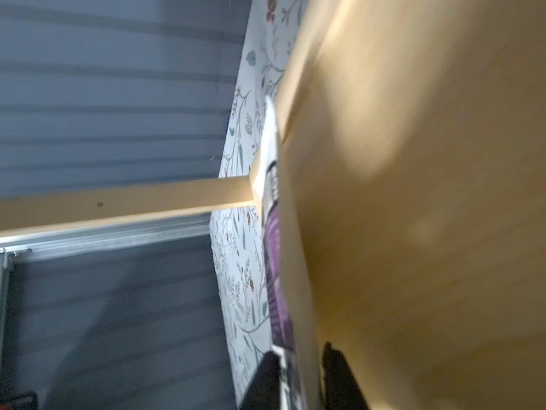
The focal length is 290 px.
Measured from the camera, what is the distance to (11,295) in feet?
1.874

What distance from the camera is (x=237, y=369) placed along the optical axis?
0.488 m

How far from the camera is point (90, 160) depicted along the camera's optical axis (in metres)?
0.466

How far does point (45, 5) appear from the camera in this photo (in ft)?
0.906

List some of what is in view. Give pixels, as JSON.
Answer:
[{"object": "purple bag", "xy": [278, 260]}]

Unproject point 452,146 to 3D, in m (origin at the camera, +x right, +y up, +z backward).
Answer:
(0.041, 0.012, -0.062)

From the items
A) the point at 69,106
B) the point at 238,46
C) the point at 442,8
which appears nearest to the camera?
the point at 442,8

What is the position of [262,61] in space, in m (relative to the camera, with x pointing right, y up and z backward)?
(-0.007, 0.108, -0.235)

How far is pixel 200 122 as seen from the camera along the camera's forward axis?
44.8 cm

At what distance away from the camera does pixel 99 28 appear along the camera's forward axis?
302 mm

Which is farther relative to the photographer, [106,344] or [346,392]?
[106,344]

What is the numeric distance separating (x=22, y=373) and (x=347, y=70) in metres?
0.687

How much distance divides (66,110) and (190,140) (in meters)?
0.155

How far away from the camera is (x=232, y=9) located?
1.006 ft

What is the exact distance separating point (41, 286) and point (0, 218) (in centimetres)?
52.1

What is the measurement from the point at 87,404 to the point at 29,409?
14.4 cm

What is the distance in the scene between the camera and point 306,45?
11.2cm

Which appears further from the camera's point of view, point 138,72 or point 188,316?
point 188,316
